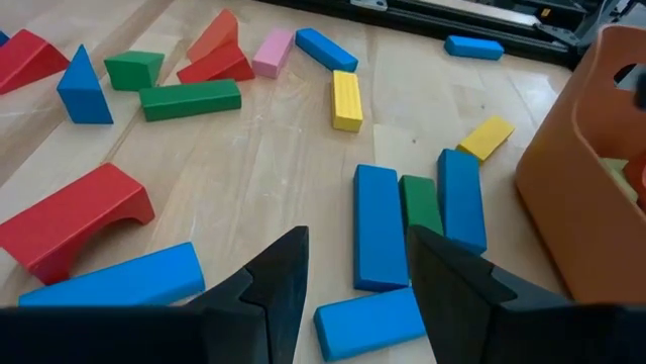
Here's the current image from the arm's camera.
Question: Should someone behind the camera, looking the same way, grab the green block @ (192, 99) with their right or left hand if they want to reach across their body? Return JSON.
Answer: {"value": "right"}

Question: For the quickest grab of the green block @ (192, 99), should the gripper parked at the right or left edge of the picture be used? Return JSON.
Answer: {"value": "left"}

